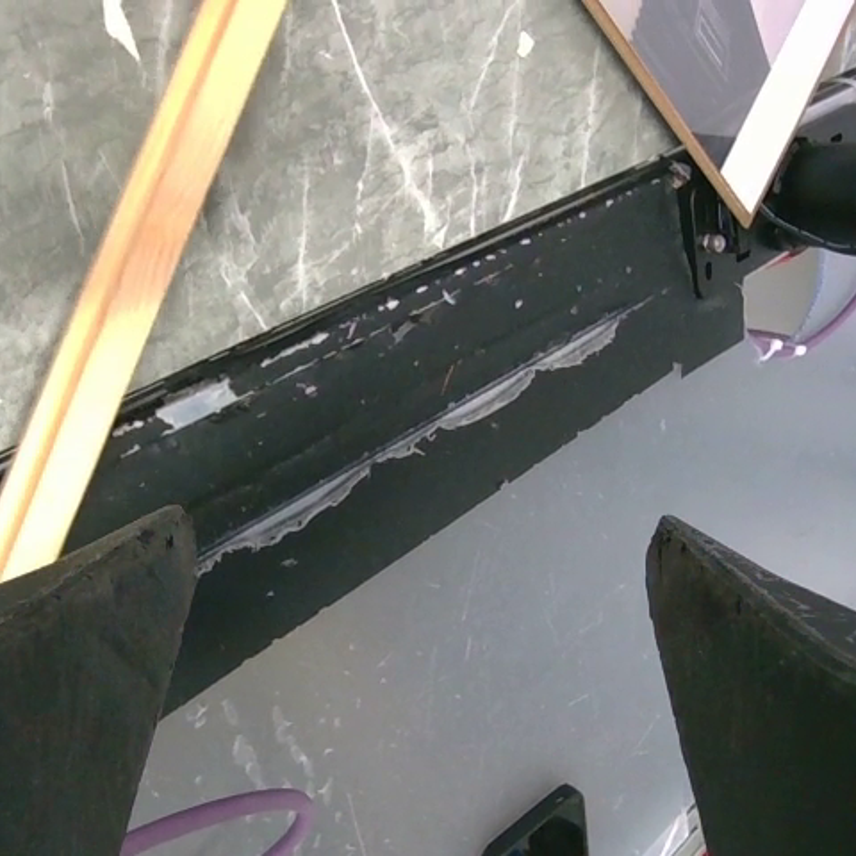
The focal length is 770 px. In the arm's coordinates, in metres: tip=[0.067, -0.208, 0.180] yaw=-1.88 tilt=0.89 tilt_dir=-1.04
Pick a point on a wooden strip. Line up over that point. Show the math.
Wooden strip: pixel (229, 36)
Where the gripper would land: (133, 378)
Gap right in the picture ≈ 0.041 m
Gap up in the picture ≈ 0.117 m
Picture right, in the arm's axes = (cos(yaw), sin(yaw)) = (cos(-1.88), sin(-1.88)) = (-0.304, -0.953)
Picture up, in the arm's axes = (-sin(yaw), cos(yaw)) = (0.953, -0.304)
Move = gap right × picture right + gap up × picture up = 0.041 × (-0.304, -0.953) + 0.117 × (0.953, -0.304) = (0.099, -0.075) m
New position = tip + move = (0.067, -0.208) + (0.099, -0.075) = (0.166, -0.283) m
Length of the move = √(0.099² + (-0.075)²) = 0.124 m
Already lined up (within 0.02 m)? 0.124 ≥ 0.02, so no
